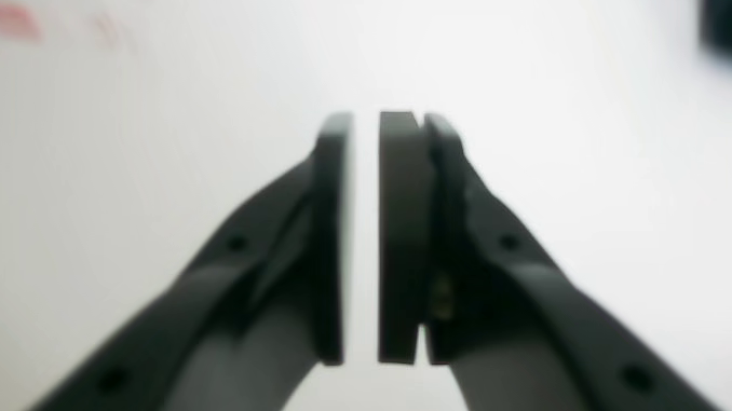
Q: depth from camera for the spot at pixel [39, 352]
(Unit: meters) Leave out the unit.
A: 0.274
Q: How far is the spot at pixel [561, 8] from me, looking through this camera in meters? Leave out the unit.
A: 0.301
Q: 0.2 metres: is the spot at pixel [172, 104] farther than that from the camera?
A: yes
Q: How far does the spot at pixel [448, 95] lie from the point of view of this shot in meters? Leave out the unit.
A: 0.293
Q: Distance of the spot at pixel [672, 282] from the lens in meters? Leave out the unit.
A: 0.284
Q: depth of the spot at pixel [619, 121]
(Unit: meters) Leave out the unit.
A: 0.294
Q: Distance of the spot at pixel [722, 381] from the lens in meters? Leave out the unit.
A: 0.278
